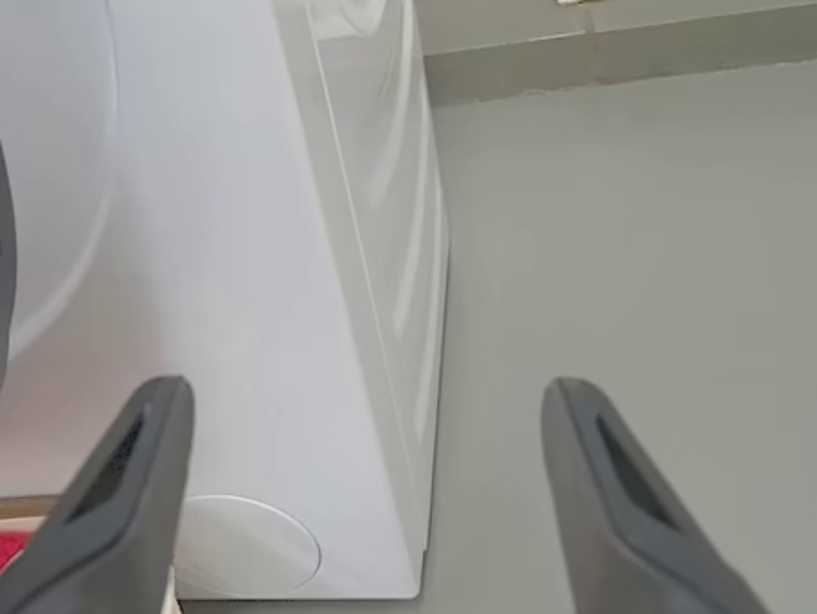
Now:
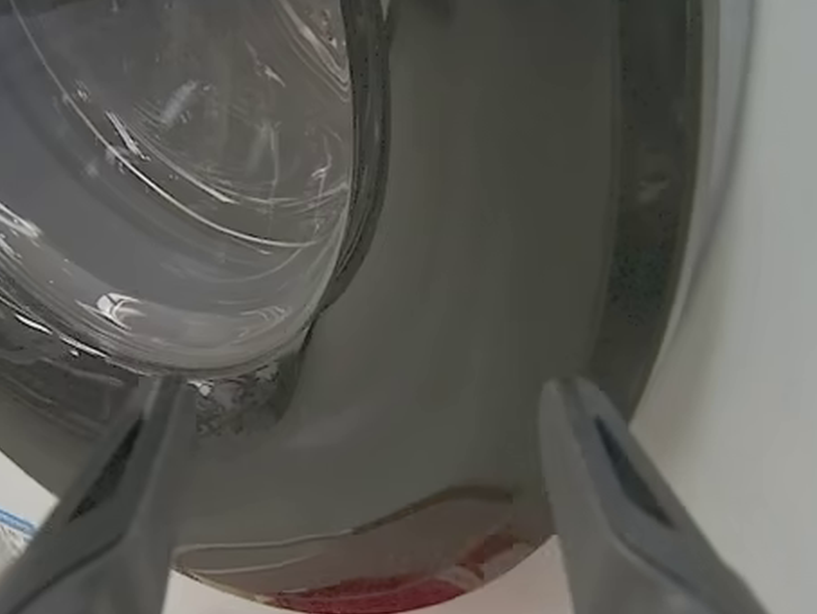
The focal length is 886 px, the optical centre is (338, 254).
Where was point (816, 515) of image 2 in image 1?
[231, 246]
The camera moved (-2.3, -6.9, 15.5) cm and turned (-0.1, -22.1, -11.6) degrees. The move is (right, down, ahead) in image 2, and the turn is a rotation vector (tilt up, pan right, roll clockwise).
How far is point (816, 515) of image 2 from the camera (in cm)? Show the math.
Same point in image 1: (231, 246)
Lens distortion: small
Without the rotation = (231, 246) rotated by (0.1, 22.1, 11.6) degrees = (581, 258)
Parallax in y = 258 - 515 = -257 px
Pixels from centre = 258 - 254 = 4 px
Depth = (focal length * move down - pixels from centre * move ahead) / parallax = (886 * (-6.9) - 4 * 15.5) / (-257) = (-6113.4 - 62) / (-257) = -6175.4 / (-257) = 24.0 cm
